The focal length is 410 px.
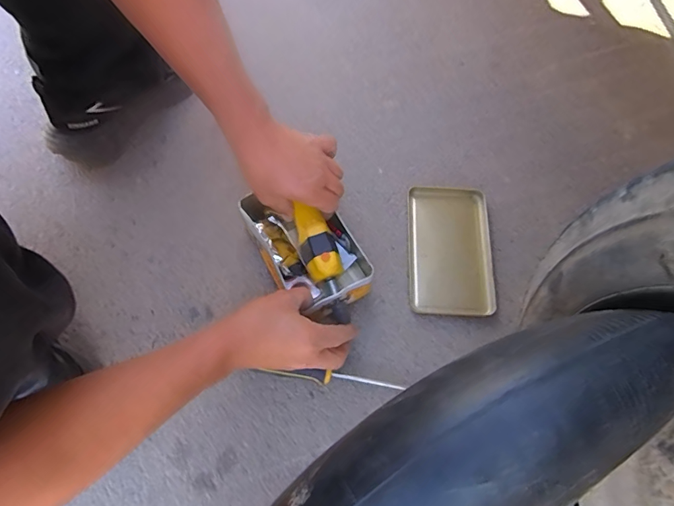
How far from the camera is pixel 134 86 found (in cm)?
51.8

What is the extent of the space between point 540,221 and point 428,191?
0.154m

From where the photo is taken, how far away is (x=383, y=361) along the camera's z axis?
474 millimetres

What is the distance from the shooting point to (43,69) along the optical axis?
459mm

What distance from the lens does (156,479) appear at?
423mm

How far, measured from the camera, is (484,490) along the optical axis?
0.493 feet

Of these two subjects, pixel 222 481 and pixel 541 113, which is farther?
pixel 541 113

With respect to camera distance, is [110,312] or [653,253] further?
[110,312]

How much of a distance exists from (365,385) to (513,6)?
2.333ft

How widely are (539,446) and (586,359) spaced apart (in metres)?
0.041

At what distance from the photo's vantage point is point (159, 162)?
0.577 m

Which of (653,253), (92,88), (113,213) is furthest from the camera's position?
(113,213)

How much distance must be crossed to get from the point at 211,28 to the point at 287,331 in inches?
10.57

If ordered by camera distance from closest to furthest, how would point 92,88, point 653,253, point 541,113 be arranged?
point 653,253, point 92,88, point 541,113

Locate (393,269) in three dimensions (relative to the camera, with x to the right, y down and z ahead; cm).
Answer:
(7.1, 2.1, 51.6)

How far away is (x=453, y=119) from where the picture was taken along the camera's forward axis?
614mm

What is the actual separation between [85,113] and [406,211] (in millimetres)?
425

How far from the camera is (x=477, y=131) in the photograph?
1.993ft

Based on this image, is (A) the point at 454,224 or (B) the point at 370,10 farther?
(B) the point at 370,10

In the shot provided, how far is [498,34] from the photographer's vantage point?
2.251 feet

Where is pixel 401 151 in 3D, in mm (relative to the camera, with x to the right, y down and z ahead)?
(93, -145, 587)

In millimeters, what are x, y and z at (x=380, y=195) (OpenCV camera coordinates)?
(60, -78, 561)

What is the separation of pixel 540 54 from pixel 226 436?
725mm
